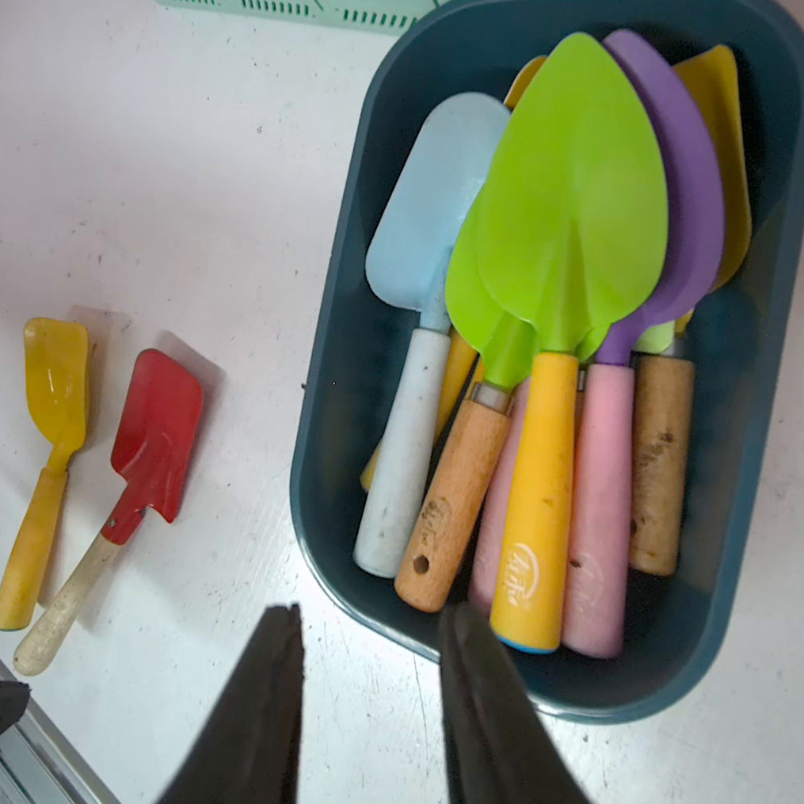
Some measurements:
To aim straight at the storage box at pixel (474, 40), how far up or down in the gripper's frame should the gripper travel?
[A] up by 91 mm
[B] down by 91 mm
A
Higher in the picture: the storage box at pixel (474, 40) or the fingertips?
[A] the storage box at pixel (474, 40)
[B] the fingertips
A
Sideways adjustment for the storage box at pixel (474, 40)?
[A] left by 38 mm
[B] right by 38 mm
B
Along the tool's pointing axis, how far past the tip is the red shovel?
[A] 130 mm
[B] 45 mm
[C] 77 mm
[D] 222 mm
D
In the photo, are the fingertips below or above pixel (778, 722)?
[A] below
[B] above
B
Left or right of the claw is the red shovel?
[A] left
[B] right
A
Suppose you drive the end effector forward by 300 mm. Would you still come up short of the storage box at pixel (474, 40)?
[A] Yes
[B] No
B
